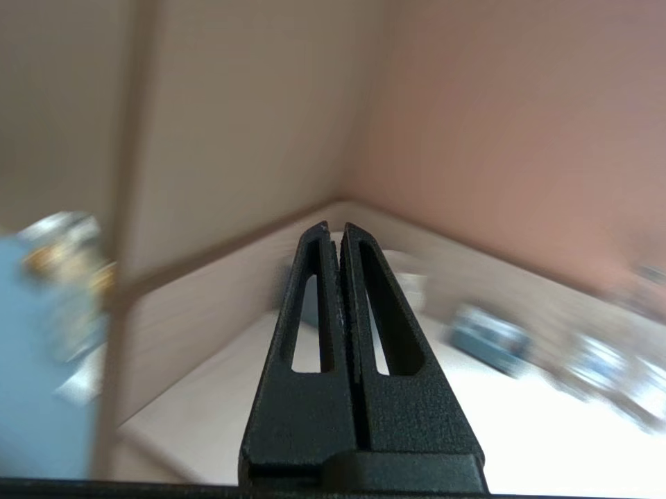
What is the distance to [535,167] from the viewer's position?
72.2 centimetres

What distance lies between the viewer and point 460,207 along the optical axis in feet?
2.553

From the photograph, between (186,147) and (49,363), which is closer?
(186,147)

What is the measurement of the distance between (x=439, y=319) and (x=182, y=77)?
629 mm

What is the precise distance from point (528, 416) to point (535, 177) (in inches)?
13.98

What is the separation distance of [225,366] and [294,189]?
257 millimetres

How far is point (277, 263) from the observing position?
64.2 centimetres

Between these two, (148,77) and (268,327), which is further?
(268,327)

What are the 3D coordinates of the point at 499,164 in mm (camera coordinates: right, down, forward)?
(260, -134, 739)

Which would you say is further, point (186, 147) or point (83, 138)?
point (83, 138)

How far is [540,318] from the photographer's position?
765 millimetres

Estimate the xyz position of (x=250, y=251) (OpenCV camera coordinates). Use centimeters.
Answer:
(-10.2, 0.3, 54.6)

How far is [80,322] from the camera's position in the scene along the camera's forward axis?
0.727m

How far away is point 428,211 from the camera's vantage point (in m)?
0.800

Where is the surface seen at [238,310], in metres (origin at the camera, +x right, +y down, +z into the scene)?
(-0.125, 0.081, 0.583)

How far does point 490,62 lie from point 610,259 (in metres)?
0.353

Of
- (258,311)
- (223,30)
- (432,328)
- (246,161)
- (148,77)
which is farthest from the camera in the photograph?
(432,328)

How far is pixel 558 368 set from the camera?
75.9 cm

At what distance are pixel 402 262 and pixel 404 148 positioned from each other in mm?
195

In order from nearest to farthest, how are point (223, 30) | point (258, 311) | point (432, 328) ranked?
point (223, 30) < point (258, 311) < point (432, 328)

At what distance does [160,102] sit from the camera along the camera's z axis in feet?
1.079

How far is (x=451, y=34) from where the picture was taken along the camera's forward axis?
2.315ft

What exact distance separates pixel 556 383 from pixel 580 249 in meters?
0.217
